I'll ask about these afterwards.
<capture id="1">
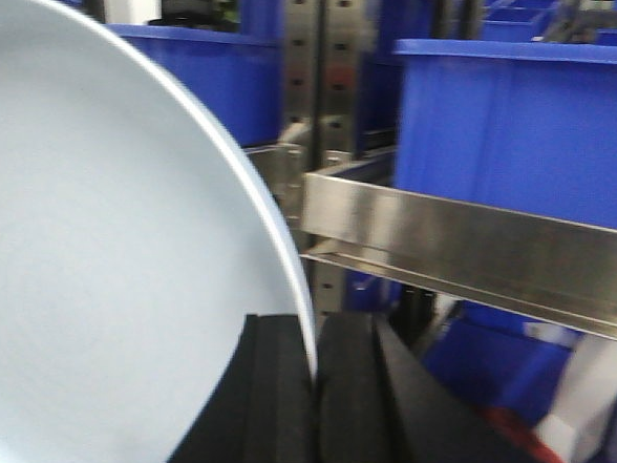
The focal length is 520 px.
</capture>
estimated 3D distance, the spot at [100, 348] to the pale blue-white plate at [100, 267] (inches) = 1
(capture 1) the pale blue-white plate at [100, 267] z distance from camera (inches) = 6
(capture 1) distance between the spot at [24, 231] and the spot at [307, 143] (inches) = 22
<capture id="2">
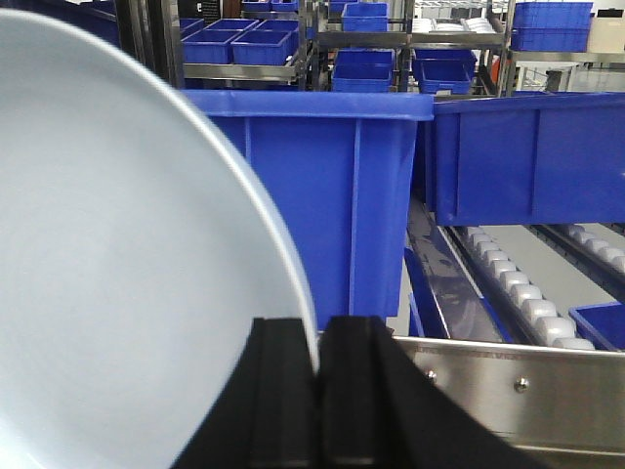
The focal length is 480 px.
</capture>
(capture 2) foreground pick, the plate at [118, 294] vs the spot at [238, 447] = spot at [238, 447]
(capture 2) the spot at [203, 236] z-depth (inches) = 5
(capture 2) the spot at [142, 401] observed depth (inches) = 6
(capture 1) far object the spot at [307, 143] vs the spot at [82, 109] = spot at [307, 143]
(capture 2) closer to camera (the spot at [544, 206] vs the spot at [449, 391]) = spot at [449, 391]
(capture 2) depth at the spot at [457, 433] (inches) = 3
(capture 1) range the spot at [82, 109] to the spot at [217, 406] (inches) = 3
